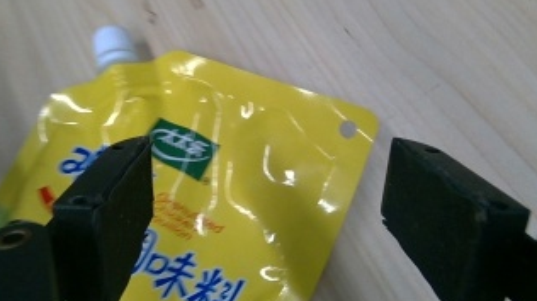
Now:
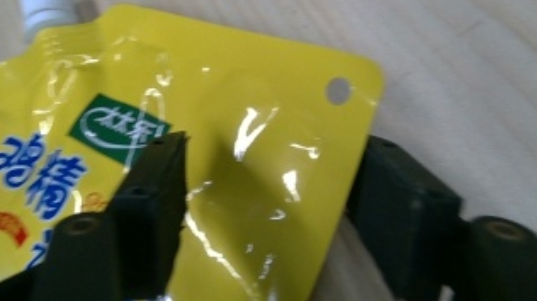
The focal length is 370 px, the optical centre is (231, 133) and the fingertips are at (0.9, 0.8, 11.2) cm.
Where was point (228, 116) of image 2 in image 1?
[265, 142]
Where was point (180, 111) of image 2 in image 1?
[227, 135]
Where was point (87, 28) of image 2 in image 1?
[148, 66]
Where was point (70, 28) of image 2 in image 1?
[134, 65]
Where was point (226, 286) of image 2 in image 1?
[265, 260]
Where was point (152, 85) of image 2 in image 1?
[204, 115]
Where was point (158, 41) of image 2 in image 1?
[208, 82]
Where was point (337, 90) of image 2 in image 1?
[346, 128]
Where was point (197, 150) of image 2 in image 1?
[241, 164]
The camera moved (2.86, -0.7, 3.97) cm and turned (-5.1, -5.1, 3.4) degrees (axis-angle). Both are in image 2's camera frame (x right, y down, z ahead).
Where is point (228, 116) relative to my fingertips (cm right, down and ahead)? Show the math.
Match in image 1: (265, 142)
Lens distortion: small
With the camera's turn undone = (265, 142) rotated by (5.1, 5.1, -3.4) degrees = (298, 106)
Parallax in x = 298 − 228 = 70 px
Pixels from centre = 298 − 231 = 67 px
Depth = (focal length × move right − pixels from centre × move ahead) / parallax = (370 × 2.86 − 67 × 3.97) / 70 = (1058.2 − 265.99) / 70 = 792.21 / 70 = 11.3 cm
Right of the camera = (x − centre x) × depth / focal length = (228 − 231) × 11.3 / 370 = -0.1 cm
Down from the camera = (y − centre y) × depth / focal length = (116 − 133) × 11.3 / 370 = -0.5 cm
Offset = (right, down, depth) − fingertips = (-0.1, -0.5, 11.3) − (0.9, 0.8, 11.2) = (-1.0, -1.3, 0.1) cm
Between the fingers? maybe
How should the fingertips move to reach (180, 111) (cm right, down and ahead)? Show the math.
Match in image 1: (227, 135)
Lens distortion: small
With the camera's turn undone = (227, 135) rotated by (5.1, 5.1, -3.4) degrees = (259, 101)
Parallax in x = 259 − 180 = 79 px
Pixels from centre = 259 − 231 = 28 px
Depth = (focal length × move right − pixels from centre × move ahead) / parallax = (370 × 2.86 − 28 × 3.97) / 79 = (1058.2 − 111.16) / 79 = 947.04 / 79 = 12.0 cm
Right of the camera = (x − centre x) × depth / focal length = (180 − 231) × 12.0 / 370 = -1.7 cm
Down from the camera = (y − centre y) × depth / focal length = (111 − 133) × 12.0 / 370 = -0.7 cm
Offset = (right, down, depth) − fingertips = (-1.7, -0.7, 12.0) − (0.9, 0.8, 11.2) = (-2.6, -1.5, 0.8) cm
Between the fingers? maybe
